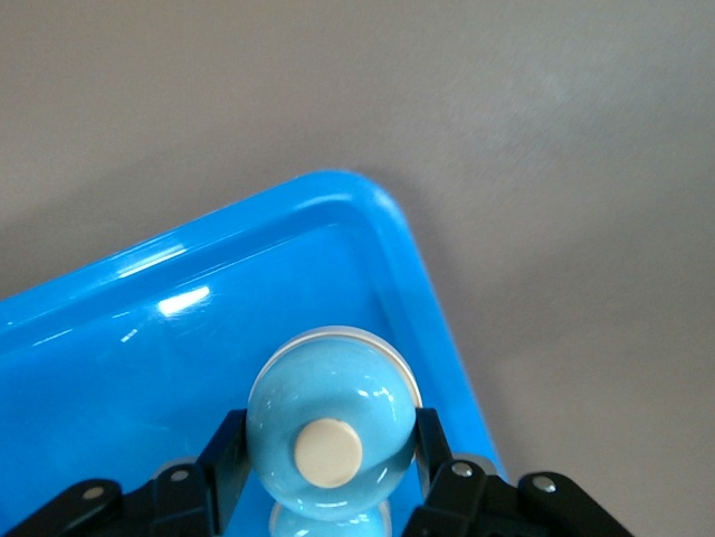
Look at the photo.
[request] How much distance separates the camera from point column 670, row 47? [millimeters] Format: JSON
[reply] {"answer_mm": 217}
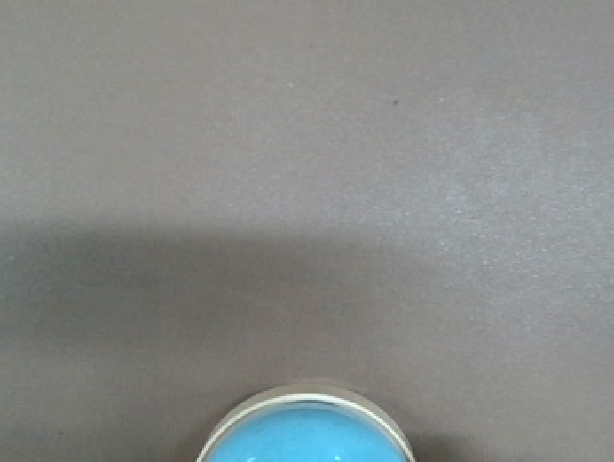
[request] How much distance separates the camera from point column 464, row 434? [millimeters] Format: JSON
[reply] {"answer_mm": 188}
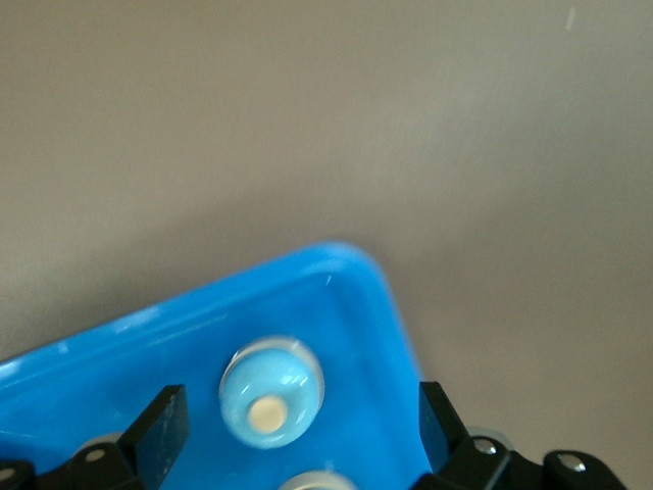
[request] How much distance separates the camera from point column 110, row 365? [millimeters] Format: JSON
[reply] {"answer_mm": 256}
